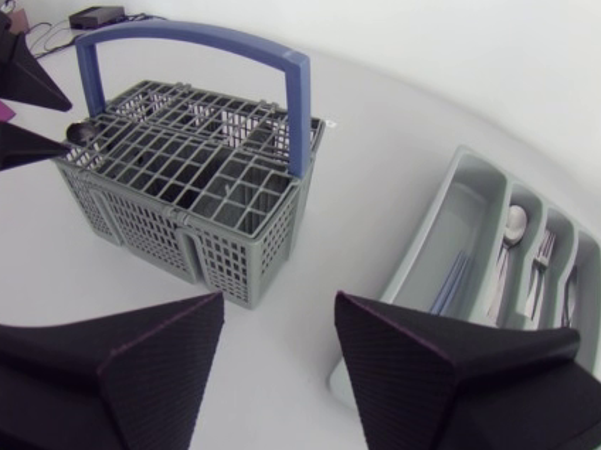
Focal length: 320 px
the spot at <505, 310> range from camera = 30.3 centimeters
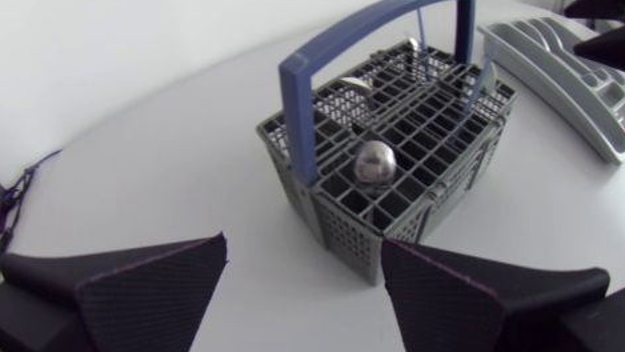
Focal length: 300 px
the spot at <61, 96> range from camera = 44.6 centimeters
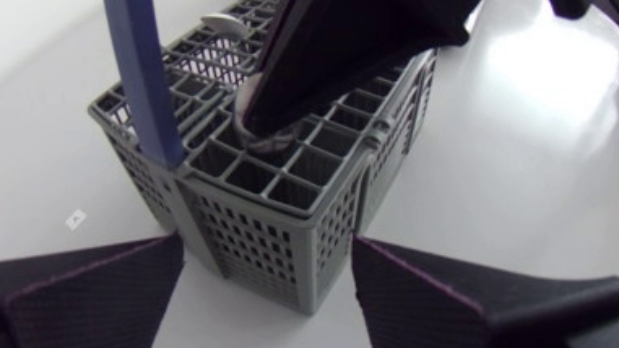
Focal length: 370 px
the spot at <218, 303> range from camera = 23.0 centimeters
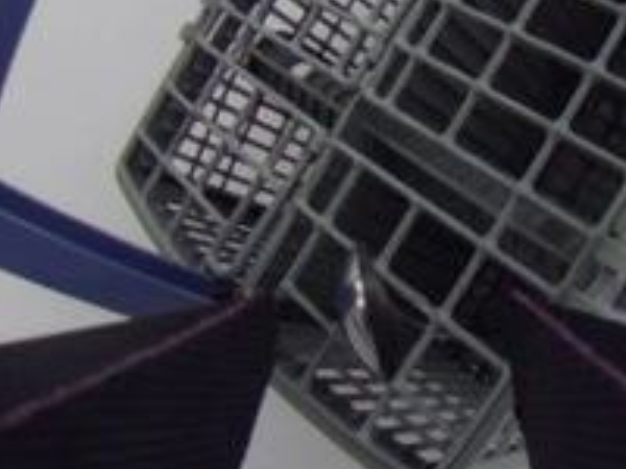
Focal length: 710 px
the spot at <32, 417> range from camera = 5.4 centimeters
